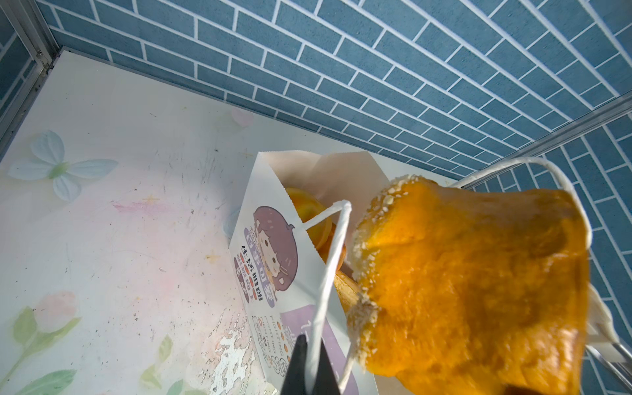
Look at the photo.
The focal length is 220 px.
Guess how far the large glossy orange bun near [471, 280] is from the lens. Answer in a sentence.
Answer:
The estimated depth of the large glossy orange bun near [471, 280] from the camera is 0.086 meters.
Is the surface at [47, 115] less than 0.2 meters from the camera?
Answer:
no
